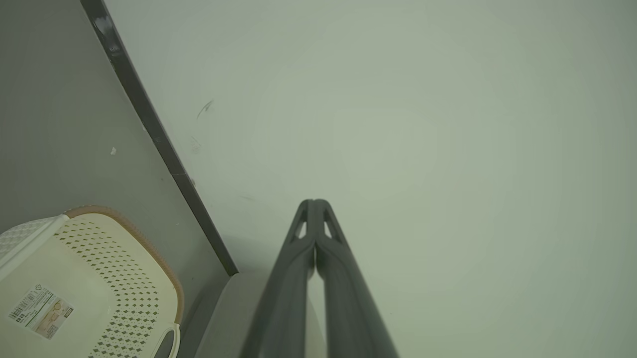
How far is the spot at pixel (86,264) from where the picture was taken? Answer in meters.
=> 0.399 m, roughly.
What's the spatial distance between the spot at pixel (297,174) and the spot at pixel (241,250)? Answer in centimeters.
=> It comes to 36.8 cm.
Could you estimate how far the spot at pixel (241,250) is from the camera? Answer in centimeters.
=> Maybe 79.9 cm.
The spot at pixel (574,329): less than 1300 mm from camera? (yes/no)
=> yes
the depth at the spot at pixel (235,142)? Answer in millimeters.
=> It's roughly 585 mm from the lens.
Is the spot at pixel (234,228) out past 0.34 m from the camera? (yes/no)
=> yes
